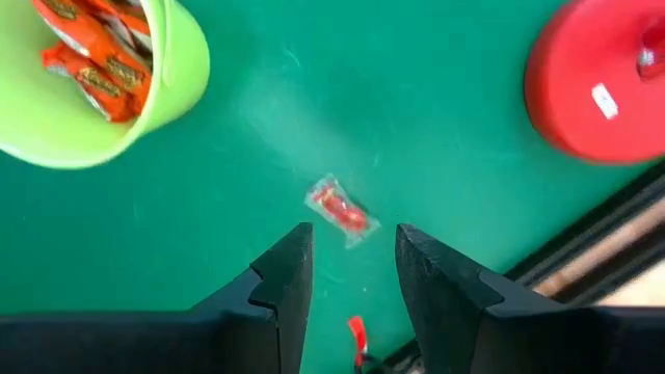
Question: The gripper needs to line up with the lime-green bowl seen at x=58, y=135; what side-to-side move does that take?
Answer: Left 0.207 m

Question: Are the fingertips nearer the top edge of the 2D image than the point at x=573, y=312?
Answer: Yep

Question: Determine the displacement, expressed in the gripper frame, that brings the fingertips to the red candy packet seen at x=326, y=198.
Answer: Left 0.014 m, down 0.071 m and forward 0.207 m

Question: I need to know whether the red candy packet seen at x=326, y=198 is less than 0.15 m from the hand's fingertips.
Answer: Nope

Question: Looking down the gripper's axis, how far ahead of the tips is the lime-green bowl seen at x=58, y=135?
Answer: Approx. 0.143 m

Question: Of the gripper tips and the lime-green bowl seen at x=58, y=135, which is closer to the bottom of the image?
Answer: The gripper tips

